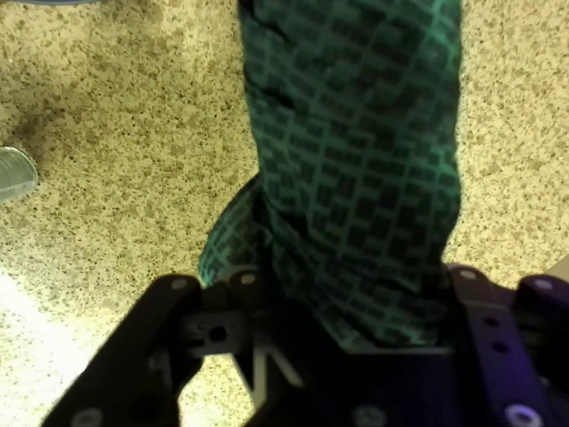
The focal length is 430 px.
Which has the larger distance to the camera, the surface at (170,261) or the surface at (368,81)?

The surface at (170,261) is the more distant one.

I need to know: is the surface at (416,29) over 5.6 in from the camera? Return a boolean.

false

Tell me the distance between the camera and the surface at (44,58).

12.6 in, roughly.

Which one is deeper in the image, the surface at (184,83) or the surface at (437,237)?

The surface at (184,83) lies farther out.

